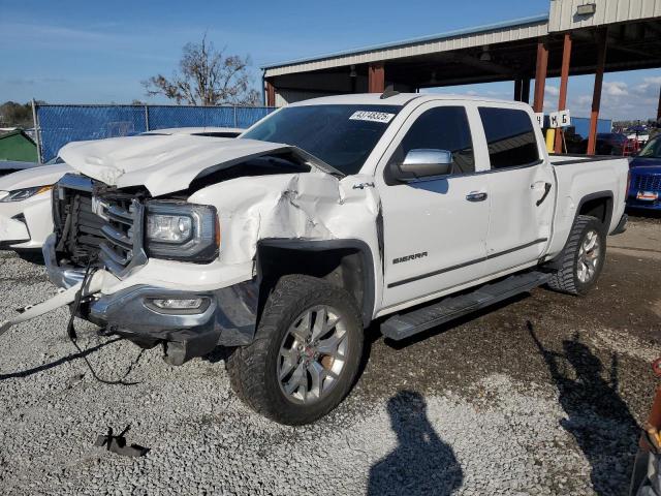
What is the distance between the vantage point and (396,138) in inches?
147

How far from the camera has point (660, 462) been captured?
6.62 ft

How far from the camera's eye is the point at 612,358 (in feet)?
14.4

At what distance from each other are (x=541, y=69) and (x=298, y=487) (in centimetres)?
1534

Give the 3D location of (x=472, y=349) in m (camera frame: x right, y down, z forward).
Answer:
(1.12, 0.80, 4.46)

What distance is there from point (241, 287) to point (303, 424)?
3.22 feet

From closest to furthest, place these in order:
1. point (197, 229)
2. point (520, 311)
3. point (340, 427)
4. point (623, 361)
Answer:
point (197, 229)
point (340, 427)
point (623, 361)
point (520, 311)

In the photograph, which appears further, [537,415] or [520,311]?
[520,311]

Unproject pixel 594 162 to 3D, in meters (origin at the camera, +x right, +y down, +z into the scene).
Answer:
(2.67, -0.86, 5.72)

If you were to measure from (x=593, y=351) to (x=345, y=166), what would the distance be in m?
2.55

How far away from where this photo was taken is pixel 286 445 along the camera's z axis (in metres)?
3.13

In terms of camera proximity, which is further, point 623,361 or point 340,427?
point 623,361

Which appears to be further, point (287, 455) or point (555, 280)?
point (555, 280)

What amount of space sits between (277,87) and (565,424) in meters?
27.7

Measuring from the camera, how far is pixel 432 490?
2.78 meters

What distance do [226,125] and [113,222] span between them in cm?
1524

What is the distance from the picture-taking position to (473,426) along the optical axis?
3.36 meters

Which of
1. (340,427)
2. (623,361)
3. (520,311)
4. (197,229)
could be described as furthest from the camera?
(520,311)

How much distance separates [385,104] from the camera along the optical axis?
13.5 feet

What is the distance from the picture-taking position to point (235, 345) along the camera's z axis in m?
2.91

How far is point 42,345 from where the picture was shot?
4.39 metres

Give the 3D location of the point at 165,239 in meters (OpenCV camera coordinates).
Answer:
(-0.82, -0.04, 2.82)

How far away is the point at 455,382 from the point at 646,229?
833 centimetres
